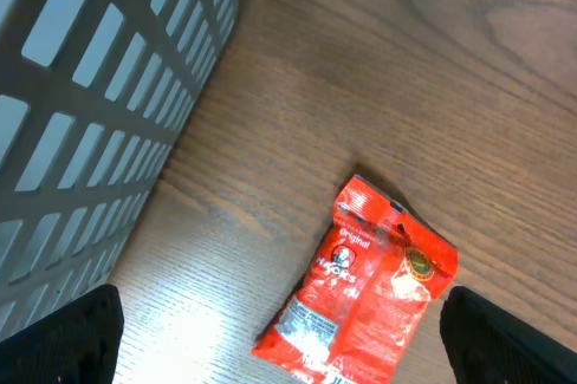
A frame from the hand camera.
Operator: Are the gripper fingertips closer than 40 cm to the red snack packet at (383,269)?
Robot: yes
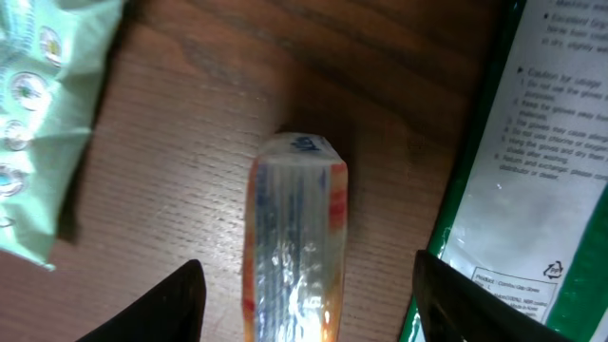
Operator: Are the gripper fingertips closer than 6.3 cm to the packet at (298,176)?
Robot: yes
